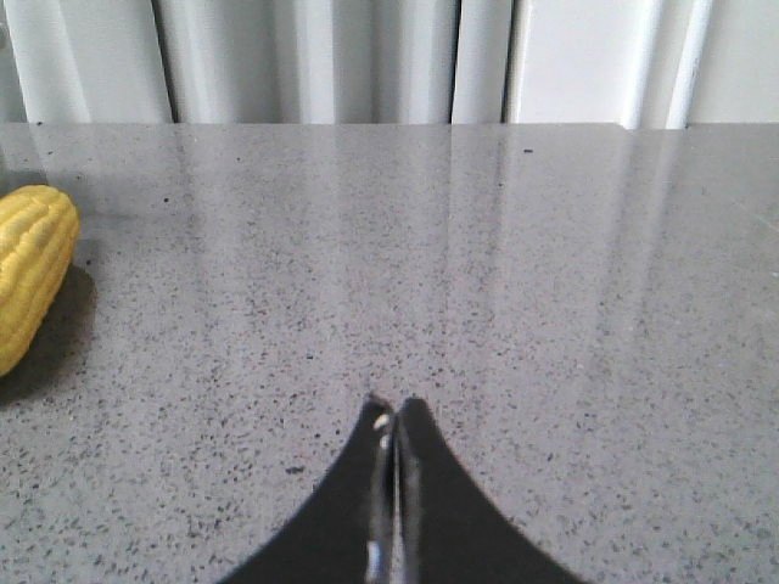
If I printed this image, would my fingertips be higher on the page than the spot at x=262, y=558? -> yes
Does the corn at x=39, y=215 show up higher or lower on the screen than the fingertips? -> higher
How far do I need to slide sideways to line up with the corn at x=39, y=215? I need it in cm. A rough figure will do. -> 17 left
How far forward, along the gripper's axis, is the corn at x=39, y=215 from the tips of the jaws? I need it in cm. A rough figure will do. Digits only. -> 19
